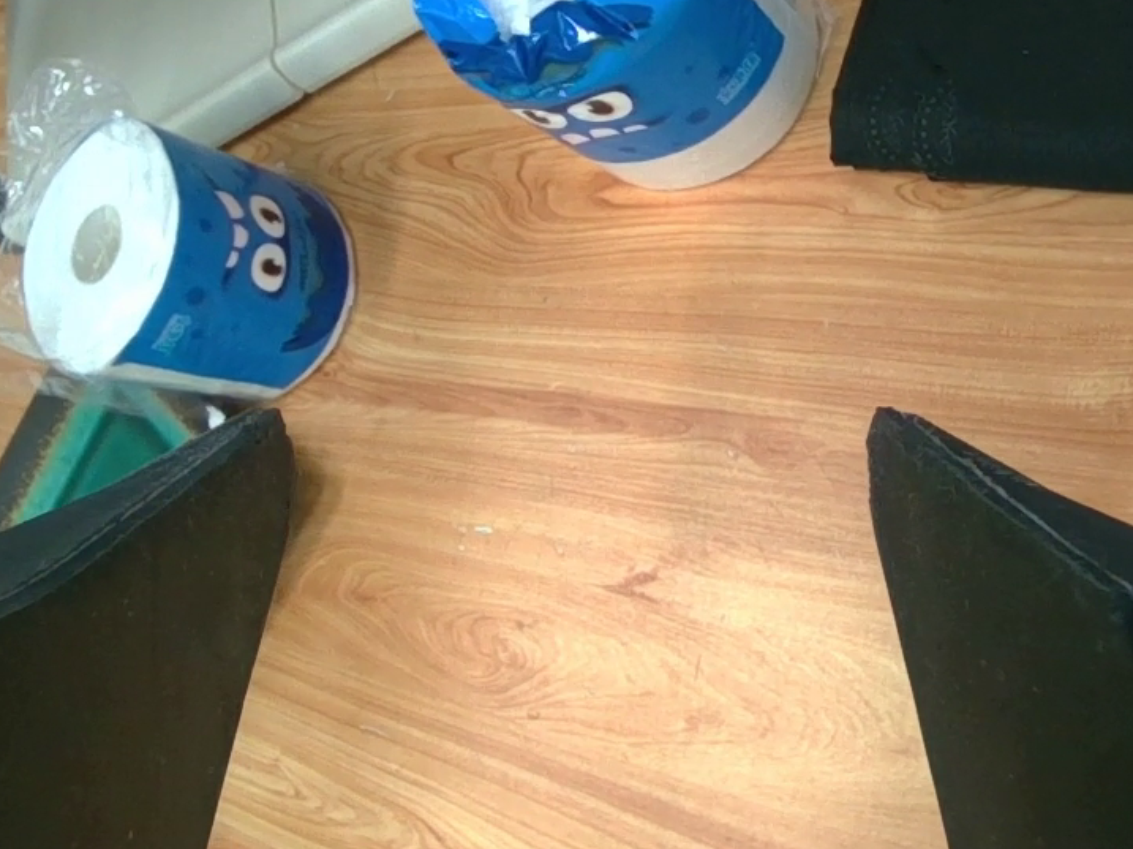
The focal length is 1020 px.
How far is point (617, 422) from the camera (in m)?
0.405
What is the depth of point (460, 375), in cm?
45.0
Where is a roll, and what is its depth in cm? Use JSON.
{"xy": [188, 252], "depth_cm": 41.0}
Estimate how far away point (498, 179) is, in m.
0.459
